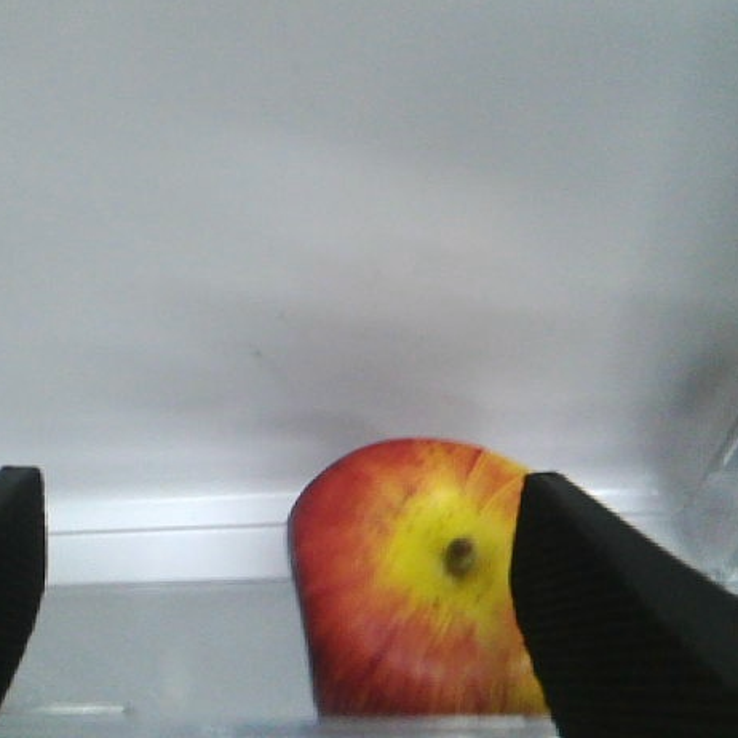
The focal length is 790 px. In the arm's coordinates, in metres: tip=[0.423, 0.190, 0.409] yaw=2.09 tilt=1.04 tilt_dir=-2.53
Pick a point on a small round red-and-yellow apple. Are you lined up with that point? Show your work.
Small round red-and-yellow apple: at (416, 585)
Going straight down, the gripper lands at: (330, 646)
Error right in the image: about 0.018 m
Error up in the image: about 0.010 m
Image right, in the arm's axes = (cos(yaw), sin(yaw)) = (cos(2.09), sin(2.09)) = (-0.496, 0.868)
Image up, in the arm's axes = (-sin(yaw), cos(yaw)) = (-0.868, -0.496)
Move = error right * image right + error up * image up = 0.018 * (-0.496, 0.868) + 0.010 * (-0.868, -0.496) = (-0.018, 0.011) m
Target = tip + move = (0.423, 0.190) + (-0.018, 0.011) = (0.405, 0.201) m
Length of the move = sqrt((-0.018)^2 + 0.011^2) = 0.021 m
Lined up (within 0.02 m)? 0.021 >= 0.02, so no
